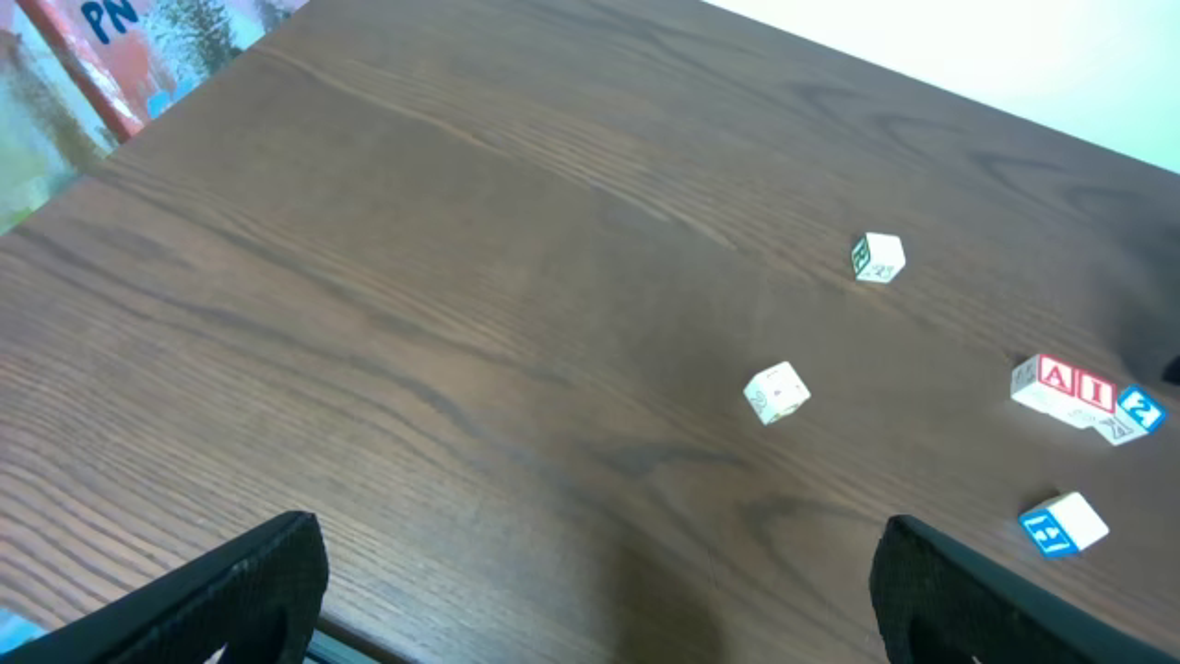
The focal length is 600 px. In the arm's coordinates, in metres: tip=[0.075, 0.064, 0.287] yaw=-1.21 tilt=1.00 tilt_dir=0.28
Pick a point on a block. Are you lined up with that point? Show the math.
Block: pixel (1062, 524)
Where the gripper would land, going straight down: (528, 647)
Error right in the image ≈ 0.349 m
Error up in the image ≈ 0.076 m
Image right, in the arm's axes = (cos(yaw), sin(yaw)) = (cos(-1.21), sin(-1.21)) = (0.353, -0.936)
Image up, in the arm's axes = (-sin(yaw), cos(yaw)) = (0.936, 0.353)
Move = error right × image right + error up × image up = 0.349 × (0.353, -0.936) + 0.076 × (0.936, 0.353) = (0.194, -0.300) m
New position = tip + move = (0.075, 0.064) + (0.194, -0.300) = (0.269, -0.236) m
Distance to move = √(0.194² + (-0.300)²) = 0.357 m
Lined up (within 0.02 m)? 0.357 ≥ 0.02, so no
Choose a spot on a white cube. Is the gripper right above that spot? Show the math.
White cube: pixel (777, 393)
Where the gripper would land, going straight down: (528, 647)
Error right in the image ≈ 0.164 m
Error up in the image ≈ 0.162 m
Image right, in the arm's axes = (cos(yaw), sin(yaw)) = (cos(-1.21), sin(-1.21)) = (0.353, -0.936)
Image up, in the arm's axes = (-sin(yaw), cos(yaw)) = (0.936, 0.353)
Move = error right × image right + error up × image up = 0.164 × (0.353, -0.936) + 0.162 × (0.936, 0.353) = (0.210, -0.096) m
New position = tip + move = (0.075, 0.064) + (0.210, -0.096) = (0.285, -0.032) m
Distance to move = √(0.210² + (-0.096)²) = 0.231 m
Lined up (within 0.02 m)? 0.231 ≥ 0.02, so no
